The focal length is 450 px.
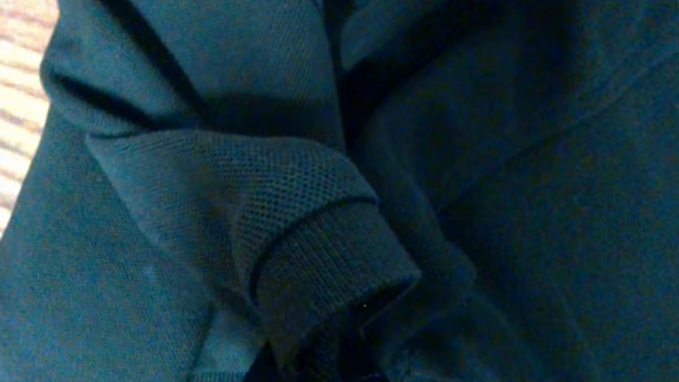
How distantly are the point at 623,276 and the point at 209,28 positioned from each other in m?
0.13

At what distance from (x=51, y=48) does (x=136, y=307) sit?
2.86 inches

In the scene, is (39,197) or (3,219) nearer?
(39,197)

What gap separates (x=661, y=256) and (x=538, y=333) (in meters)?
0.04

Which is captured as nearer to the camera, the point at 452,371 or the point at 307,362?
the point at 307,362

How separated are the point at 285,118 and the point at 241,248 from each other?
0.122ft

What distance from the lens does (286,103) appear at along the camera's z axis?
0.355 ft

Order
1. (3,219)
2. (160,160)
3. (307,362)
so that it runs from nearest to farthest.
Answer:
(307,362) → (160,160) → (3,219)

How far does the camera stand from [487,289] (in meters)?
0.12

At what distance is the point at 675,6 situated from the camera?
0.394 ft

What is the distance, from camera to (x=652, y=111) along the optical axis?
0.12 m

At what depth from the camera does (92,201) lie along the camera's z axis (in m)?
0.12

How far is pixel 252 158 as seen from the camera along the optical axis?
92mm

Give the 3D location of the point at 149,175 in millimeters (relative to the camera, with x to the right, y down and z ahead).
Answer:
(-46, -4, 106)

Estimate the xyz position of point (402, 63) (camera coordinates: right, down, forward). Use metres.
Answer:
(0.017, -0.035, 0.122)

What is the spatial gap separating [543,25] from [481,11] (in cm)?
1.6

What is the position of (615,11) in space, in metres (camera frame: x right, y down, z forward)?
(0.071, -0.047, 0.118)

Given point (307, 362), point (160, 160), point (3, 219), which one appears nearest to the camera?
point (307, 362)

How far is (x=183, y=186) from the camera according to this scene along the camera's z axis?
10.3 cm

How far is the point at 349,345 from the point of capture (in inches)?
3.02

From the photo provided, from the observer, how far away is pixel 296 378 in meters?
0.07

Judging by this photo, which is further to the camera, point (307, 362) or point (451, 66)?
point (451, 66)

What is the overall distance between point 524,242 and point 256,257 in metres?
0.08
